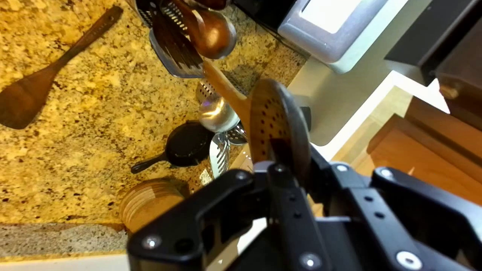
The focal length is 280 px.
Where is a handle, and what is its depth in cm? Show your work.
Pixel: (144, 164)
Opposite edges: (130, 171), (166, 155)
Span in the image = √((166 - 130)² + (171 - 155)²) = 39 px
Real span ≈ 10.7 cm
Distance from the camera = focal length · real span / span in the image = 280 · 10.7 / 39 = 76.8 cm
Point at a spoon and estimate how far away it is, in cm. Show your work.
Pixel: (211, 31)
Opposite edges: (187, 33), (224, 16)
Span in the image = √((224 - 187)² + (33 - 16)²) = 41 px
Real span ≈ 6.2 cm
Distance from the camera = focal length · real span / span in the image = 280 · 6.2 / 41 = 42.3 cm
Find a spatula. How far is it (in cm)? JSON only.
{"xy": [24, 95], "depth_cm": 53.8}
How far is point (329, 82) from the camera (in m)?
0.674
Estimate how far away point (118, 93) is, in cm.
64.1
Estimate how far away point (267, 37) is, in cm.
75.9
